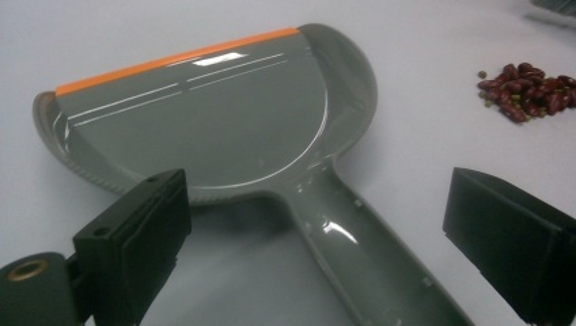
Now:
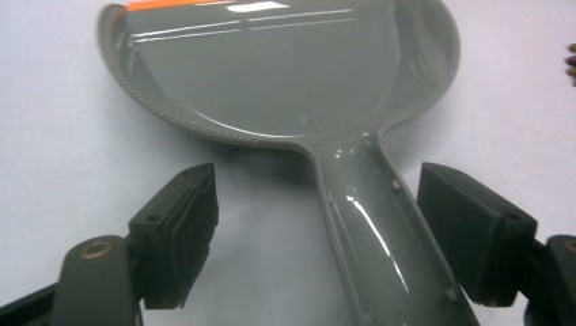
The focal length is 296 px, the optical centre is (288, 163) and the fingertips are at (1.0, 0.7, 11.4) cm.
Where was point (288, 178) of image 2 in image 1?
[256, 228]
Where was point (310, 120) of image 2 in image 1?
[266, 162]
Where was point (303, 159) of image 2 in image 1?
[270, 204]
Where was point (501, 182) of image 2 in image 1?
[435, 197]
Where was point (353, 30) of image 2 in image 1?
[282, 73]
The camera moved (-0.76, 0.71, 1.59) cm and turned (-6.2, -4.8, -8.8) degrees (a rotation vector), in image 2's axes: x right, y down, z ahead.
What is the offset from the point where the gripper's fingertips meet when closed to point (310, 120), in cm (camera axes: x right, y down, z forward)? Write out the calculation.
Same point in image 1: (266, 162)
Lens distortion: small
Corrected for the turn = (266, 162) rotated by (6.2, 4.8, 8.8) degrees = (294, 129)
Disparity in x = 294 - 310 = -16 px
Pixels from centre = 294 - 288 = 6 px
Depth = (focal length × move right - pixels from centre × move ahead) / disparity = (296 × (-0.76) - 6 × 1.59) / (-16) = (-224.96 - 9.54) / (-16) = -234.5 / (-16) = 14.7 cm
Right of the camera = (x - centre x) × depth / focal length = (310 - 288) × 14.7 / 296 = 1.1 cm
Down from the camera = (y - centre y) × depth / focal length = (120 - 163) × 14.7 / 296 = -2.1 cm
Offset = (right, down, depth) - fingertips = (1.1, -2.1, 14.7) - (1.0, 0.7, 11.4) = (0.1, -2.8, 3.3) cm
If I closed now, would that point be between the fingertips? no
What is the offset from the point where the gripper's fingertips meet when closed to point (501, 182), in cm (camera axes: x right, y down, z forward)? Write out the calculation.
Same point in image 1: (435, 197)
Lens distortion: too large to triangulate
Estimated depth ≈ 13.9 cm
Right of the camera = (x - centre x) × depth / focal length = (501 - 288) × 13.9 / 296 = 10.0 cm
Down from the camera = (y - centre y) × depth / focal length = (182 - 163) × 13.9 / 296 = 0.9 cm
Offset = (right, down, depth) - fingertips = (10.0, 0.9, 13.9) - (1.0, 0.7, 11.4) = (9.0, 0.2, 2.5) cm
If I closed now, would that point be between the fingertips? no
